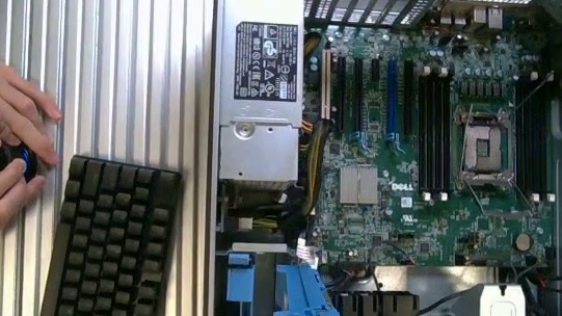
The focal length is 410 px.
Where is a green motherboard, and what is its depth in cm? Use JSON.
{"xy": [377, 217], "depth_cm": 48.2}
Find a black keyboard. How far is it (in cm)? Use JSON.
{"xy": [105, 285], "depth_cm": 44.2}
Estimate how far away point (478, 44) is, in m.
0.503
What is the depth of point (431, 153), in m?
0.490
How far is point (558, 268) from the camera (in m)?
0.491
